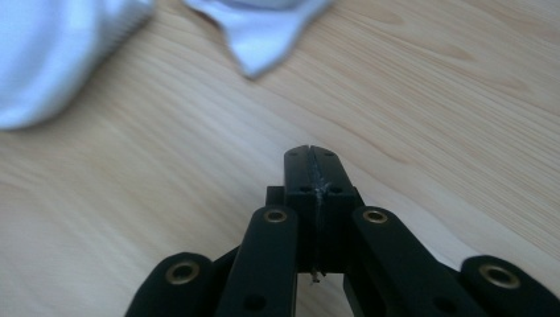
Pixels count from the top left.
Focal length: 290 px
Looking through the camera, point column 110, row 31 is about 16.5 cm away.
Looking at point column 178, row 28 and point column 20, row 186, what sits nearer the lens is point column 20, row 186.
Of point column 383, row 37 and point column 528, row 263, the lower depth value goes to point column 528, row 263.
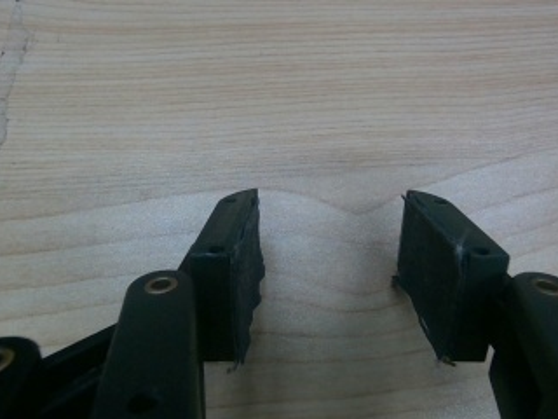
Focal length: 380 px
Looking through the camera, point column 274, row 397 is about 9.4 cm away.
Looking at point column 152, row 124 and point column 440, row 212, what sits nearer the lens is point column 440, row 212.
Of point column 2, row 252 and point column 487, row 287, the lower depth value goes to point column 487, row 287.
